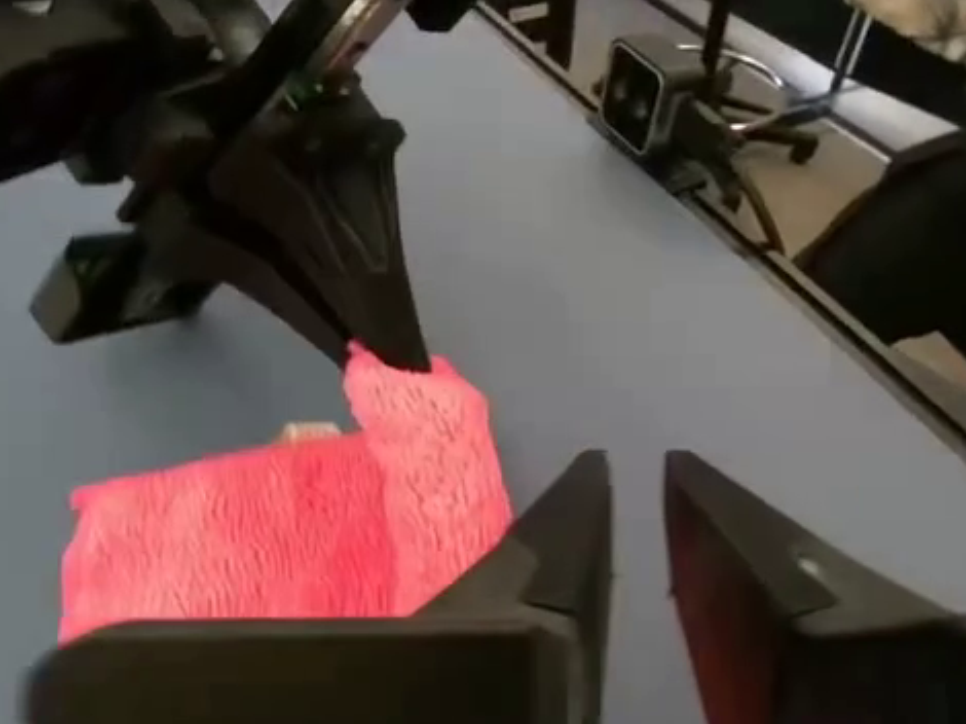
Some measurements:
In the end effector frame, what up/down move lines me up with the pink towel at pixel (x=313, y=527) in m? Roughly is fine.
=> down: 0.06 m
Which way should the end effector shift to line up with the pink towel, left or right?
=> left
How far does the pink towel lie from the point of view of this shot in m? Roughly is fine.
=> about 0.21 m
